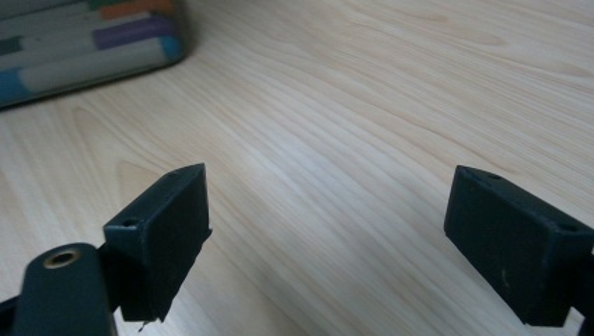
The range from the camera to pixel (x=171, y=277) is 7 cm.
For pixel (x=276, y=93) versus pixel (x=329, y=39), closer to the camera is pixel (x=276, y=93).
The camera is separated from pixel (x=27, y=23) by 21 cm.
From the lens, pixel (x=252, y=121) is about 17 cm away.
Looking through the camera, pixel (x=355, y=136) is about 16 cm away.
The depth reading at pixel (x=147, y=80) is 20 cm.
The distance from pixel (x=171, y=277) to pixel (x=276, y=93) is 13 cm.
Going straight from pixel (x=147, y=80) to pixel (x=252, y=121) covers 8 cm.
